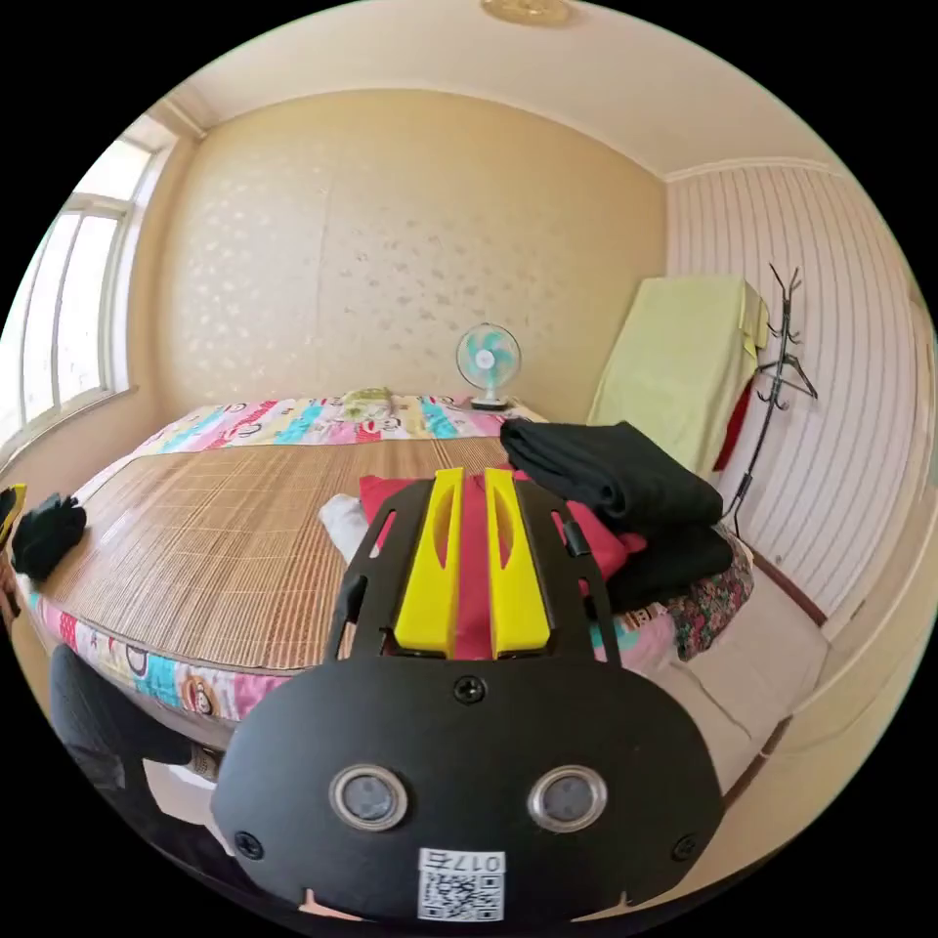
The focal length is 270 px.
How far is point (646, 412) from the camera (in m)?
1.39
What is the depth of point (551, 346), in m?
1.55
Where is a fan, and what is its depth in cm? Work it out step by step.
Pixel: (487, 357)
Opposite edges: (457, 366), (519, 366)
Apparent size = 519 - 457 = 62 px
True size: about 30.6 cm
Depth = focal length * true size / apparent size = 270 * 30.6 / 62 = 133.3 cm
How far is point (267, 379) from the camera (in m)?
1.22
